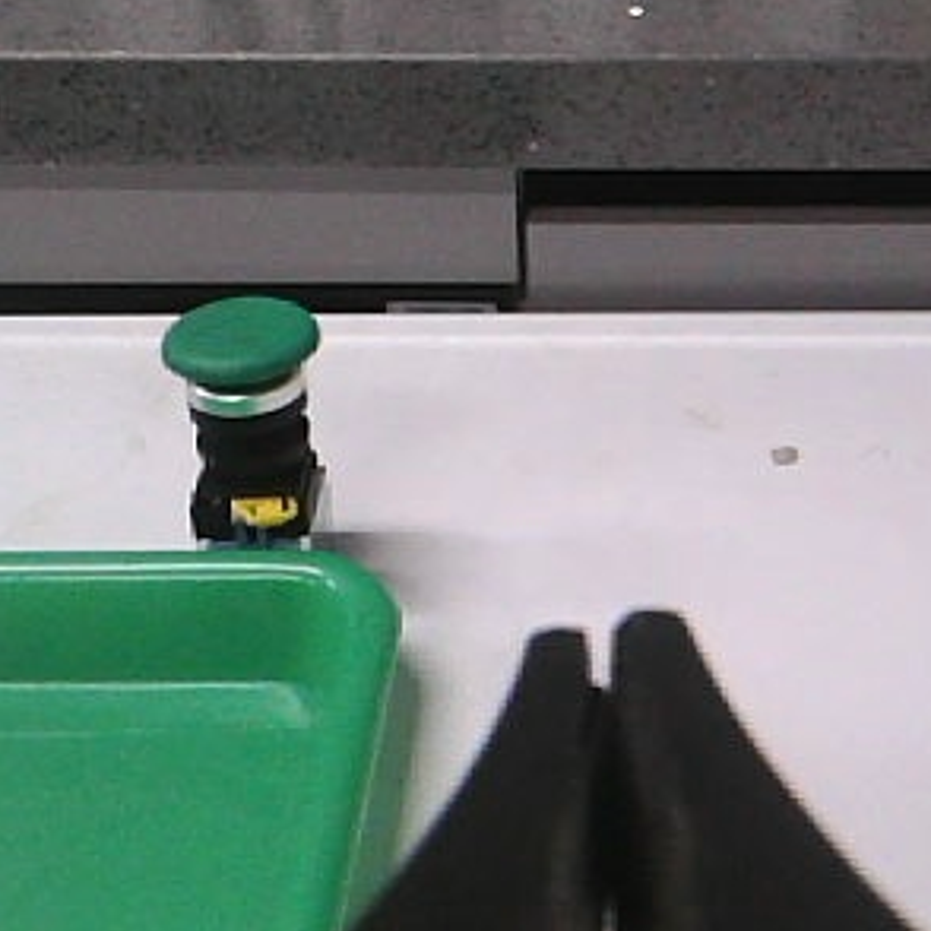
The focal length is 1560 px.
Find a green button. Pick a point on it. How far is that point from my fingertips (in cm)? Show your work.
Where the fingertips would meet: at (631, 739), depth: about 11.7 cm
Green button: at (245, 340), depth: about 38.4 cm
Ahead = object depth - fingertip depth = 38.4 - 11.7 = 26.7 cm
Right of the fingertips: about -8.8 cm
Down from the fingertips: about -2.5 cm
Straight-line distance = sqrt(ahead^2 + right^2 + down^2) = sqrt(26.7^2 + (-8.8)^2 + (-2.5)^2) = 28.2 cm
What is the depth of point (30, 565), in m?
0.39
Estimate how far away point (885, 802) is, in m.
0.35
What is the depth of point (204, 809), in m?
0.35
